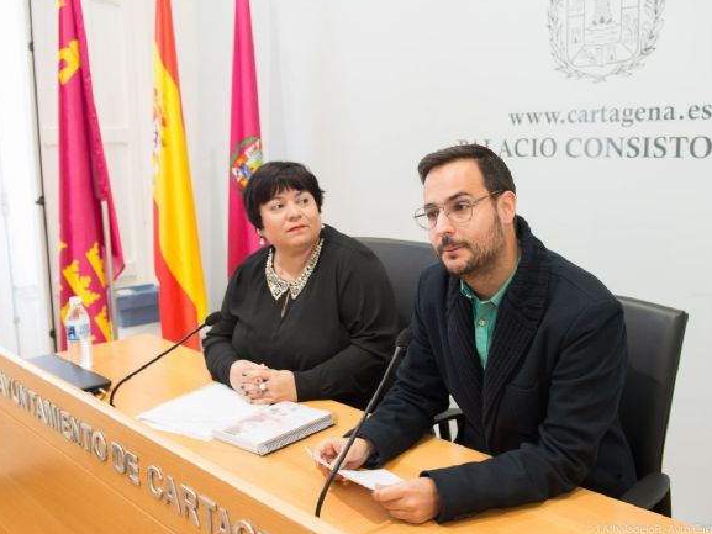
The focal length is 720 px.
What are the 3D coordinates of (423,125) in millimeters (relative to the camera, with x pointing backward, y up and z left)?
(-2992, 589, -282)

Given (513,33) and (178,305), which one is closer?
(513,33)

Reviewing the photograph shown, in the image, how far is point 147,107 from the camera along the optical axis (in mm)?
4009

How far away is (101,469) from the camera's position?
127cm

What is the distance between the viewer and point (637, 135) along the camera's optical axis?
2.33 meters

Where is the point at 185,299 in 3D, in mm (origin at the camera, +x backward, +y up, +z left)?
(-3534, -157, 833)

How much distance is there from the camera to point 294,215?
6.73ft

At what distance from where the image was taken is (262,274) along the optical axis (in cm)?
215

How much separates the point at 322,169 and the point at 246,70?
0.58 m

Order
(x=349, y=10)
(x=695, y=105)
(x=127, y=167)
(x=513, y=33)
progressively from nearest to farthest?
(x=695, y=105) < (x=513, y=33) < (x=349, y=10) < (x=127, y=167)

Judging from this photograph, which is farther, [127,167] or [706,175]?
[127,167]

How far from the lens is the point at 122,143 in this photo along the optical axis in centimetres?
393

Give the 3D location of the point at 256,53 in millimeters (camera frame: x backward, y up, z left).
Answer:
(-3696, 1093, 512)

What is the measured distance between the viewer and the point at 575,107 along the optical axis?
2.47m

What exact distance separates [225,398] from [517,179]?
4.64 feet

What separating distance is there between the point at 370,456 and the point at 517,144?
5.15 ft

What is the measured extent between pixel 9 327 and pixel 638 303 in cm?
336

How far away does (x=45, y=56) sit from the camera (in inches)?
140

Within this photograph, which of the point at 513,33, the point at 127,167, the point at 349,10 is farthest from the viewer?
the point at 127,167

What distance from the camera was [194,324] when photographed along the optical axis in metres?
3.52

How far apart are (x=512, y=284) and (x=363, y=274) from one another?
681 mm

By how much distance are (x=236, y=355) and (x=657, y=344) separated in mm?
1114

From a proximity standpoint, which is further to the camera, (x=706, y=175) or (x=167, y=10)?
(x=167, y=10)
